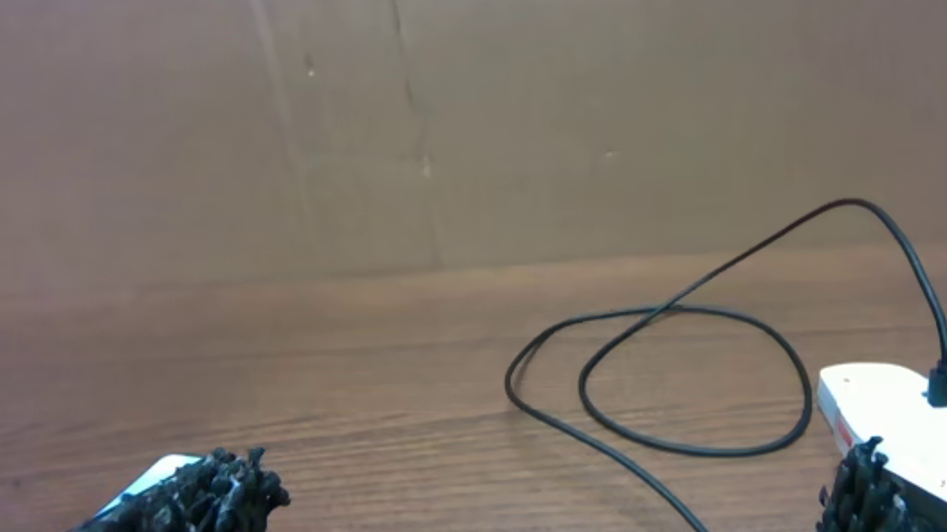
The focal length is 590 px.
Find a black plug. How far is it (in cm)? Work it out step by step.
Pixel: (944, 388)
Edges: (945, 361), (945, 406)
Apparent size = 406 - 361 = 45 px
Actual size ≈ 2.2 cm
Depth = focal length * actual size / apparent size = 590 * 2.2 / 45 = 28.8 cm
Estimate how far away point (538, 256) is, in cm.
62.8
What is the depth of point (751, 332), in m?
0.458
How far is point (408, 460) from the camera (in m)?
0.374
